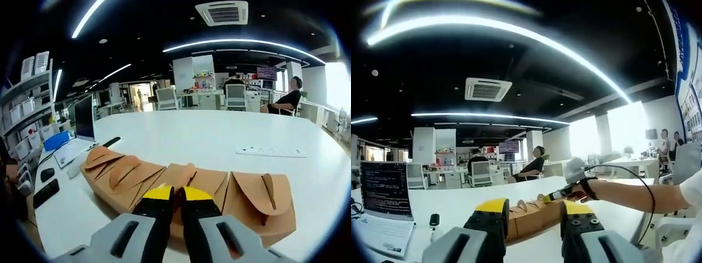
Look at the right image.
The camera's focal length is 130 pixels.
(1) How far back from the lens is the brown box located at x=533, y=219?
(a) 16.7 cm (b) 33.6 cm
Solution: b
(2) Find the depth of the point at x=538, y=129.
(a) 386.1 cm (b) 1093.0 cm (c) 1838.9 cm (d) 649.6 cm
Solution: d
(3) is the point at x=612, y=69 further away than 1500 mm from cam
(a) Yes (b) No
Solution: a
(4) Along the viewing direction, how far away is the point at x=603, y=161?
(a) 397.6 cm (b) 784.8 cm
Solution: a
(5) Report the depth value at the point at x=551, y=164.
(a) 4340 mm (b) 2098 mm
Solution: a
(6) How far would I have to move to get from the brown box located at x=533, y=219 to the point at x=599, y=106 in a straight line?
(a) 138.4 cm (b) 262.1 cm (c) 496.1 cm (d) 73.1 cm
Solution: c
